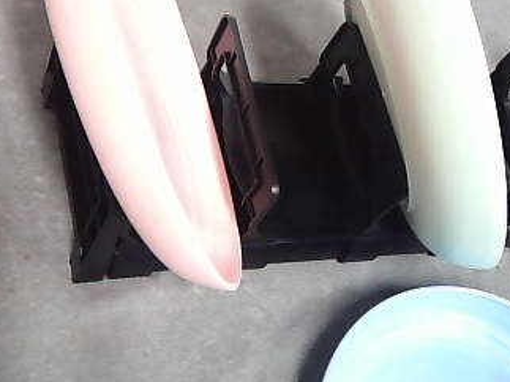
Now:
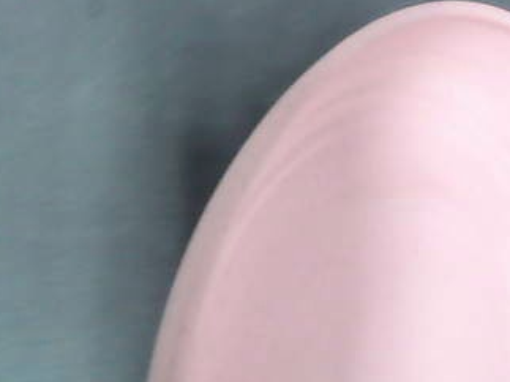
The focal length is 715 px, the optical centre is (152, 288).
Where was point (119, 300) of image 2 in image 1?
out of view
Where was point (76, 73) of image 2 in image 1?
out of view
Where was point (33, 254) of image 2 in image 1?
out of view
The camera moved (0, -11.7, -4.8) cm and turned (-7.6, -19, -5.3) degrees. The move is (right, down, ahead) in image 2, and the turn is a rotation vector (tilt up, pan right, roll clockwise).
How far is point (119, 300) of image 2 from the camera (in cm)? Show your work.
Same point in image 1: out of view, so can't triangulate
Depth by eye ≈ 42.3 cm
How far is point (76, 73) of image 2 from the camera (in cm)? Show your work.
Same point in image 1: out of view, so can't triangulate
Depth by eye ≈ 45.7 cm
